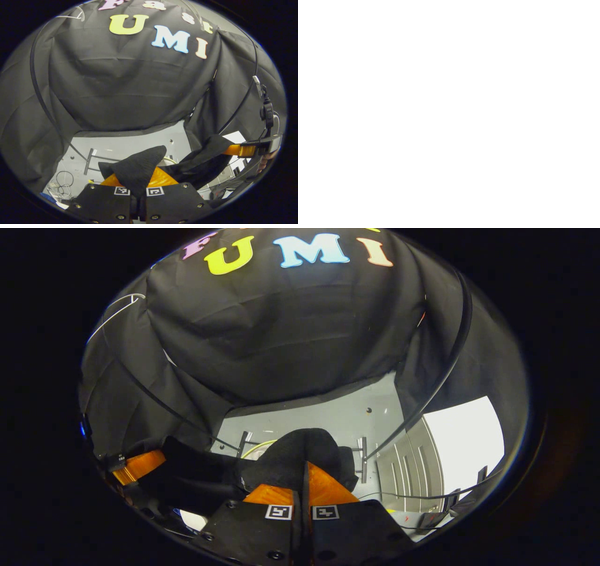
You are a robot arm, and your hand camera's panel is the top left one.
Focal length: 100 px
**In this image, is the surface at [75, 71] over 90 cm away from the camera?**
nope

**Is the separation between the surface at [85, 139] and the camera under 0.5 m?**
nope

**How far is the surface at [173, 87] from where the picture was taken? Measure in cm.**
about 91.4 cm

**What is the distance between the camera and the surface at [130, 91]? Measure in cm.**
about 84.5 cm

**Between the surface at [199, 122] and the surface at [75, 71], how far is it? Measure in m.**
about 1.500 m

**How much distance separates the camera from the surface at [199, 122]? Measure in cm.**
about 119.9 cm

